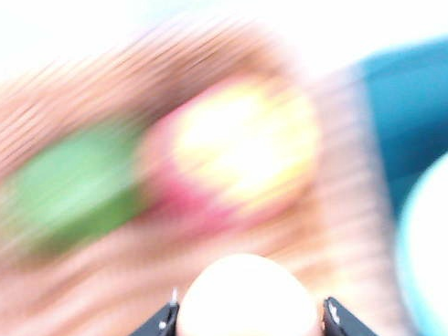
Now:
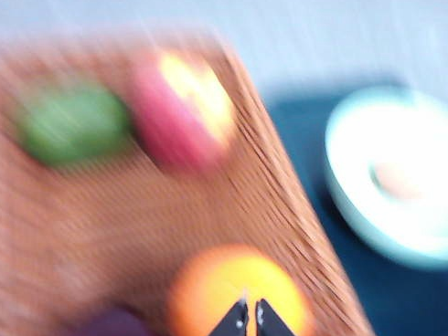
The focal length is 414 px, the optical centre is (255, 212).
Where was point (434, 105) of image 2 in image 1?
out of view
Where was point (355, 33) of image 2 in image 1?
out of view
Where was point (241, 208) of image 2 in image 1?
hidden
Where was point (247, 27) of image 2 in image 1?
out of view
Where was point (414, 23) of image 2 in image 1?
out of view
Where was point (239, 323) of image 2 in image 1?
on the gripper
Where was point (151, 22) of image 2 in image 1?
out of view
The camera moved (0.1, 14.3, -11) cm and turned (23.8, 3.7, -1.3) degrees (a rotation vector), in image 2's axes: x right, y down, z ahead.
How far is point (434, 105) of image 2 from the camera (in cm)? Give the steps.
Match in image 1: out of view, so can't triangulate
Depth ≈ 46.4 cm
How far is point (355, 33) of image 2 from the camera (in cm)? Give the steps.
Match in image 1: out of view, so can't triangulate
Depth ≈ 51.4 cm
